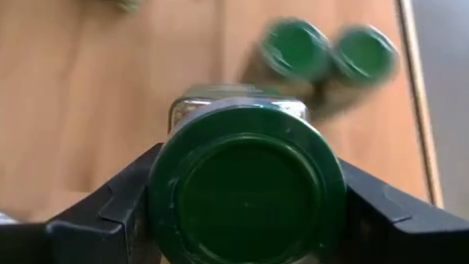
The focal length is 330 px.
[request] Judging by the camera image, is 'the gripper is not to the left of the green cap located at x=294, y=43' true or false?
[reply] False.
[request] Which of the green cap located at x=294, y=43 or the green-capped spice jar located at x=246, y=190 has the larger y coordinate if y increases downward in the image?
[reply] The green-capped spice jar.
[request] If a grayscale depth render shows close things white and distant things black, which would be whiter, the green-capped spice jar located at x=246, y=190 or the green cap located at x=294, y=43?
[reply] The green-capped spice jar.
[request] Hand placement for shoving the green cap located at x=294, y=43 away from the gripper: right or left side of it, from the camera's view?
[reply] Left.
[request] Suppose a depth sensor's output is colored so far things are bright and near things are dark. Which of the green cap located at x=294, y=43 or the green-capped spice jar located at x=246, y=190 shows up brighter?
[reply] The green cap.
